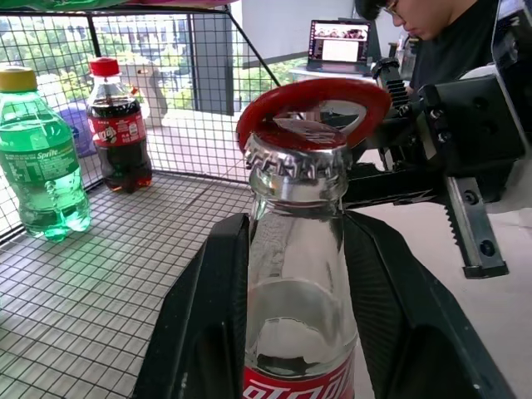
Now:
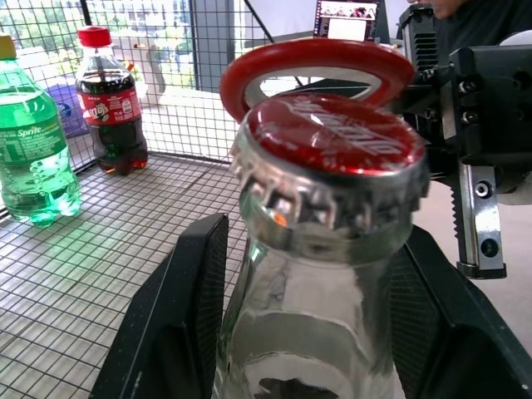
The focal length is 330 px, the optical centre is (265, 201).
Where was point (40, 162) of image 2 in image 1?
[55, 181]
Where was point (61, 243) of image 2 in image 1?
[74, 256]
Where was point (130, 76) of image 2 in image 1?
[135, 101]
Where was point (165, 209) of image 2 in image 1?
[169, 224]
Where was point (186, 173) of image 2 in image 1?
[188, 190]
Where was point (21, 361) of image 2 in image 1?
[41, 362]
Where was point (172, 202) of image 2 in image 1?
[175, 217]
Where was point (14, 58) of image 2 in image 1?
[35, 90]
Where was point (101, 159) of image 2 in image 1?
[109, 178]
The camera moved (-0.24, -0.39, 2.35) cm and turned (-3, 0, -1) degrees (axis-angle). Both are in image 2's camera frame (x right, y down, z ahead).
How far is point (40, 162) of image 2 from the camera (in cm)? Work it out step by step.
Match in image 1: (55, 181)
Lens distortion: small
Corrected for the turn = (55, 181) rotated by (3, 0, 1) degrees = (55, 160)
Shift in x = 55 - 40 = 15 px
Pixels from centre = 55 - 265 = -210 px
Depth = (focal length * move right - pixels from centre * move ahead) / shift = (330 * (-0.24) - (-210) * 2.35) / 15 = (-79.2 - (-493.5)) / 15 = 414.3 / 15 = 27.6 cm
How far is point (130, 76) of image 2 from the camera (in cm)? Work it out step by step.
Match in image 1: (135, 101)
Lens distortion: small
Corrected for the turn = (135, 101) rotated by (3, 0, 1) degrees = (135, 79)
Shift in x = 135 - 130 = 5 px, too small to triangulate
Estimated depth ~ 35.1 cm
